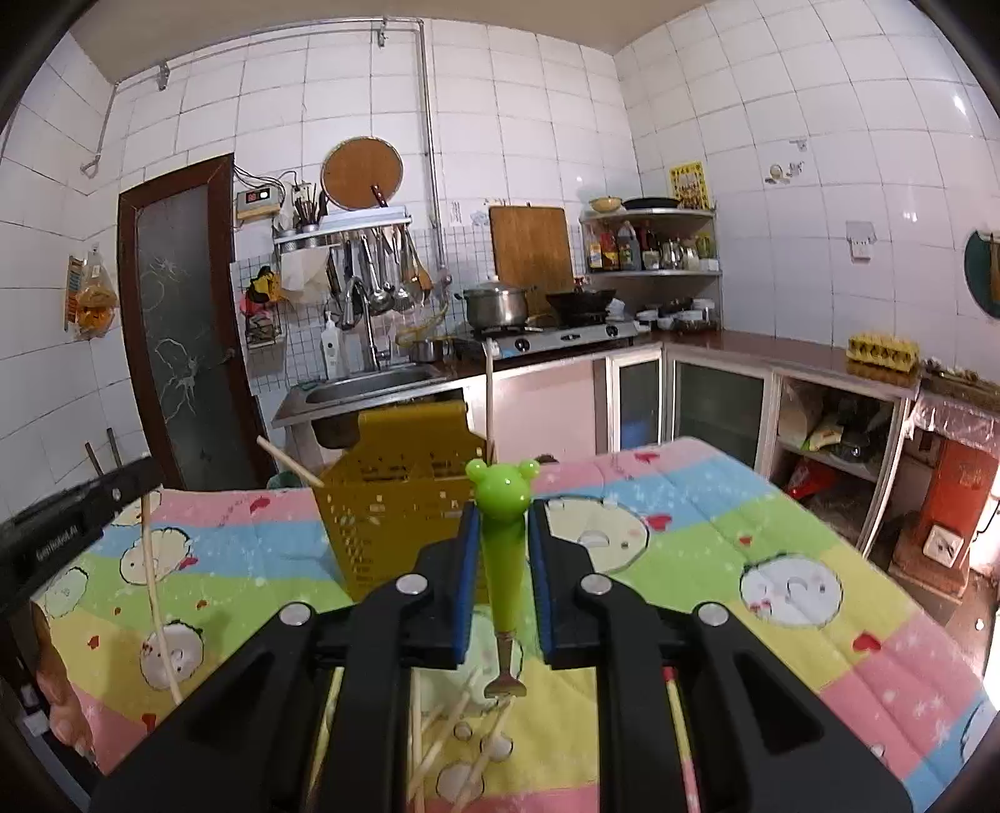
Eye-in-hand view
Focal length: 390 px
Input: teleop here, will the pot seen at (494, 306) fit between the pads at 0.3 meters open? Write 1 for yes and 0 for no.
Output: 1
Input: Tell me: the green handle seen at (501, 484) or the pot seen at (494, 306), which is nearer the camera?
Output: The green handle.
